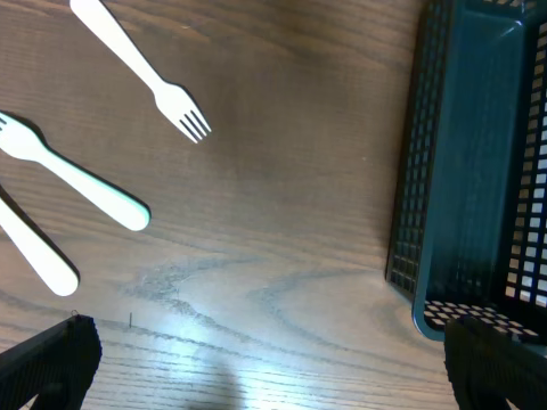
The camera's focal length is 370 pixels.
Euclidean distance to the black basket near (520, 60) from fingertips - 38 cm.
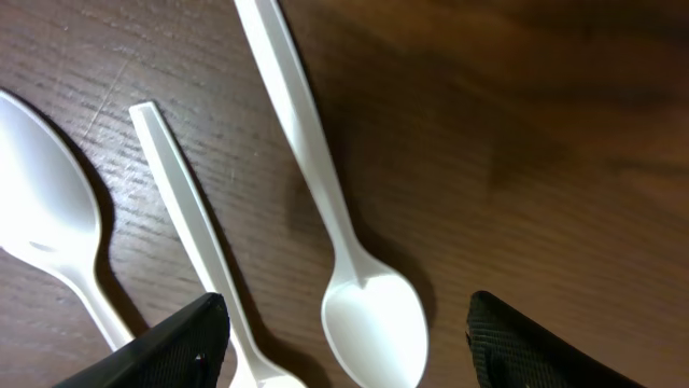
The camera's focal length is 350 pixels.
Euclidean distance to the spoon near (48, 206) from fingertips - 10 cm.
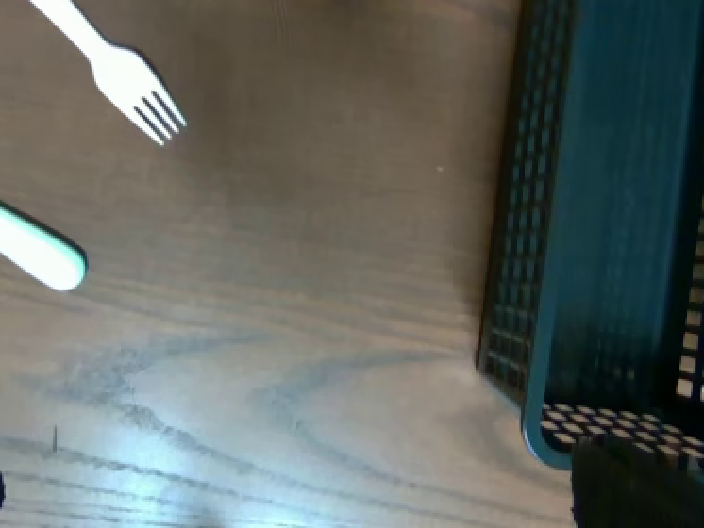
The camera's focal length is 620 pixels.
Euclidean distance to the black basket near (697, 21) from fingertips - 38 cm.
